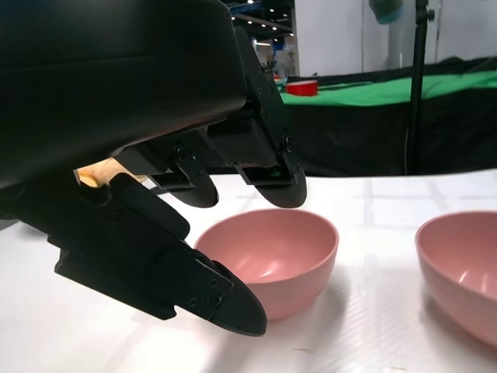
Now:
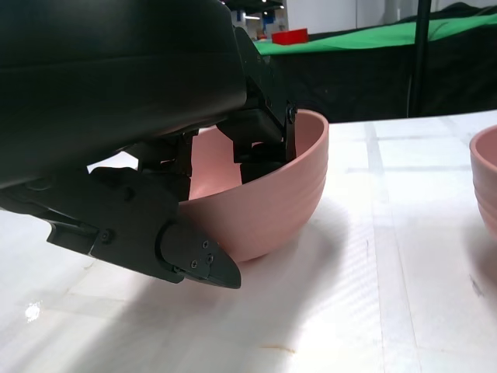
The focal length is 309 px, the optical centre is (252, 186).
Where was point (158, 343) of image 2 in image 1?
[227, 349]
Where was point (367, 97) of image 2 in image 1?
[370, 143]
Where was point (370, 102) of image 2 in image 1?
[372, 148]
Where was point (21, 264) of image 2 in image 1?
hidden
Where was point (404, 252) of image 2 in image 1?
[382, 295]
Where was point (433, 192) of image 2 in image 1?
[408, 249]
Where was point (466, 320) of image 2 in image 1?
[412, 340]
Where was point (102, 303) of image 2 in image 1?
[184, 323]
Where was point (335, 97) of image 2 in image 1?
[342, 142]
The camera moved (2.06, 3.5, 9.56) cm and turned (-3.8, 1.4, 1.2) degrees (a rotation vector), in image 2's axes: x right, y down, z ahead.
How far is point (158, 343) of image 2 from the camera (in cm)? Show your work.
In image 1: (227, 349)
Lens distortion: small
Corrected for the turn = (227, 349) rotated by (3.8, -1.4, -1.2) degrees = (223, 325)
Disparity in x = 223 - 158 = 65 px
Pixels from centre = 223 - 252 = -29 px
Depth = (focal length * move right - pixels from centre * move ahead) / disparity = (309 * 2.06 - (-29) * 9.56) / 65 = (636.54 - (-277.24)) / 65 = 913.78 / 65 = 14.1 cm
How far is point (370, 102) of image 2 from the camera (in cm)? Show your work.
In image 1: (372, 148)
Lens distortion: small
Corrected for the turn = (372, 148) rotated by (3.8, -1.4, -1.2) degrees = (364, 125)
Disparity in y = 125 - 102 = 23 px
Pixels from centre = 125 - 186 = -61 px
Depth = (focal length * move down - pixels from centre * move ahead) / disparity = (309 * 3.5 - (-61) * 9.56) / 23 = (1081.5 - (-583.16)) / 23 = 1664.66 / 23 = 72.4 cm
